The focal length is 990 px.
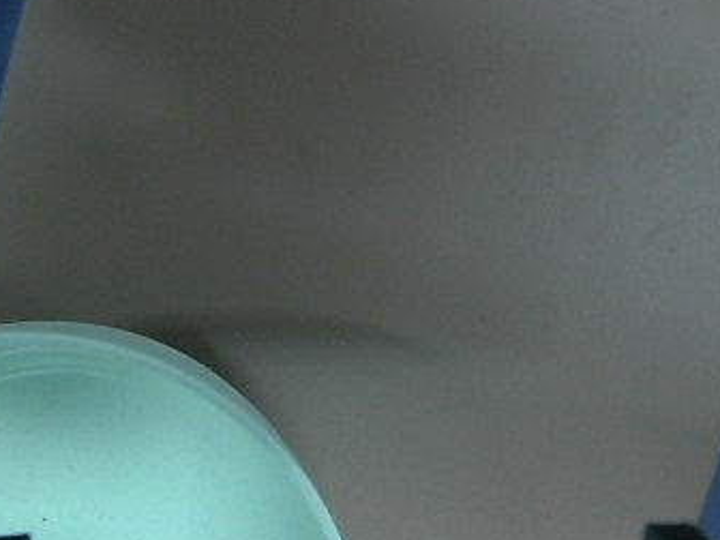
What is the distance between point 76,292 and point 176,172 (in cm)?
4.4

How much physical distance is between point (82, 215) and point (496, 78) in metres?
0.12

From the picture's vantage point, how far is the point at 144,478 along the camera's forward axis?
277 mm

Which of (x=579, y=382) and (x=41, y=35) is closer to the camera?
(x=41, y=35)

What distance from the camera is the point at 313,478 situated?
0.963ft

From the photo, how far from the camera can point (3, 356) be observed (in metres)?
0.26

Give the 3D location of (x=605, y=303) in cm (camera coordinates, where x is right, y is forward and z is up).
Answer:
(6.8, 29.0, -0.9)

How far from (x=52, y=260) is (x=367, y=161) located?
9.2 centimetres

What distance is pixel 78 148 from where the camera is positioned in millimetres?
264

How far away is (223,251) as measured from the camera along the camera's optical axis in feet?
0.91

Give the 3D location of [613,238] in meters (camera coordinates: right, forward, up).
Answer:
(0.070, 0.286, 0.009)

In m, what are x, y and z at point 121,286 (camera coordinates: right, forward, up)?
(-0.067, 0.274, -0.005)

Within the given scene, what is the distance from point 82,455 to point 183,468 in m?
0.03

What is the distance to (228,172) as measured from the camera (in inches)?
10.65

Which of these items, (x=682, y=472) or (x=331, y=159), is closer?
(x=331, y=159)

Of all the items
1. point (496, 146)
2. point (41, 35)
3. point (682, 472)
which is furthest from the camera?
point (682, 472)

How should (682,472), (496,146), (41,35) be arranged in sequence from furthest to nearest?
(682,472)
(496,146)
(41,35)

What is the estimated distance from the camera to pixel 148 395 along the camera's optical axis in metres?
0.27

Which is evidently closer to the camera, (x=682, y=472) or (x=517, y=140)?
(x=517, y=140)

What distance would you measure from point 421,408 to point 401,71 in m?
0.10

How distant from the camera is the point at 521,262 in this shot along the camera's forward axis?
0.936 ft

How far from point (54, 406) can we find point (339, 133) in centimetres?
10.8

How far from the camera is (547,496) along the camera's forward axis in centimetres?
30.1
